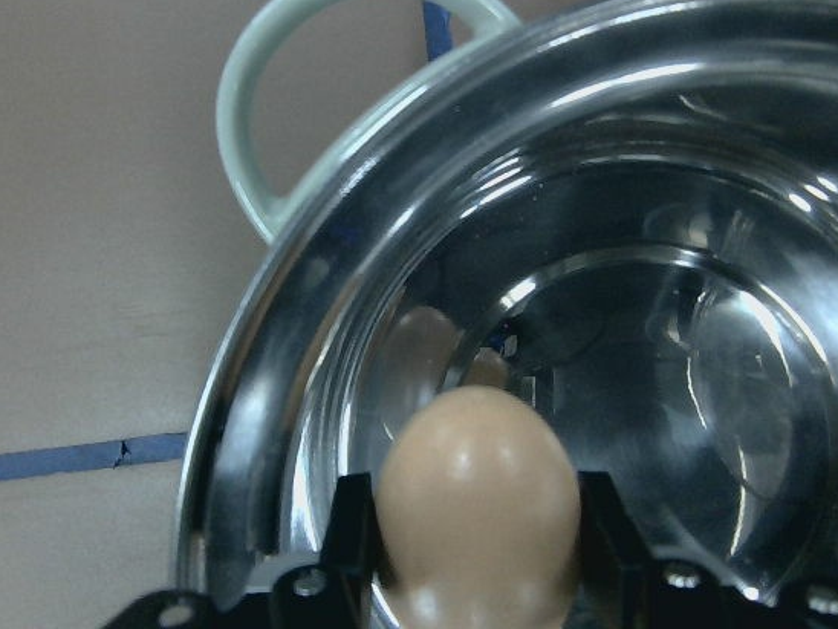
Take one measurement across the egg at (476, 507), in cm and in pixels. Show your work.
Real span ≈ 3.9 cm
Endpoints: (376, 507), (578, 507)
Span in the image = 578 − 376 = 202 px
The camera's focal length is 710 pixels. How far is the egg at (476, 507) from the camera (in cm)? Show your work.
Distance from the camera = focal length × real span / span in the image = 710 × 3.9 / 202 = 13.7 cm
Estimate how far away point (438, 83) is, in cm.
14.2
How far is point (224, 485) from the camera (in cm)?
14.3
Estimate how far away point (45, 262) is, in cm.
27.0
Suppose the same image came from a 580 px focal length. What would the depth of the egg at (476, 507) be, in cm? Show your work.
Distance from the camera = focal length × real span / span in the image = 580 × 3.9 / 202 = 11.2 cm
